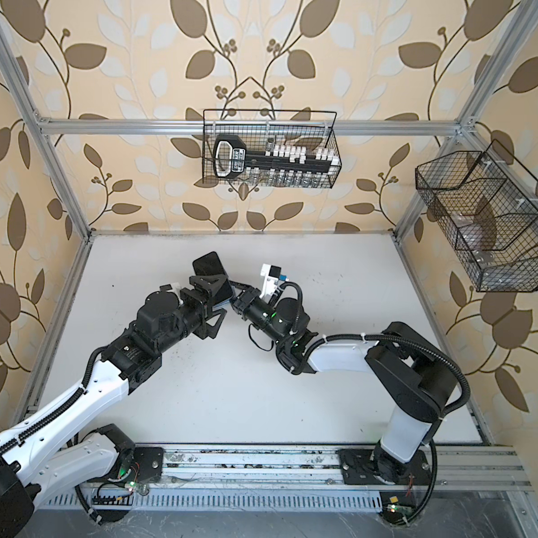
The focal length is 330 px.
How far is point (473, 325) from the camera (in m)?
0.912
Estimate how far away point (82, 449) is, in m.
0.589
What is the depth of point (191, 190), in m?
1.113
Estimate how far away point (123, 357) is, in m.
0.550
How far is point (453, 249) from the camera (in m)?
0.763
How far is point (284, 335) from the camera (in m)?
0.696
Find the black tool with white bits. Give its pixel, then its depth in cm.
(280, 163), 83.9 cm
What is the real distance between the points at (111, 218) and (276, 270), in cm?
72.0
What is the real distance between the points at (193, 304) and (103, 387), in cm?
22.5
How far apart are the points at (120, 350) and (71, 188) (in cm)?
76.9
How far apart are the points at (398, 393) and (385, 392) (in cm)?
2.4
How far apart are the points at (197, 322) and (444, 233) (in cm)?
63.4
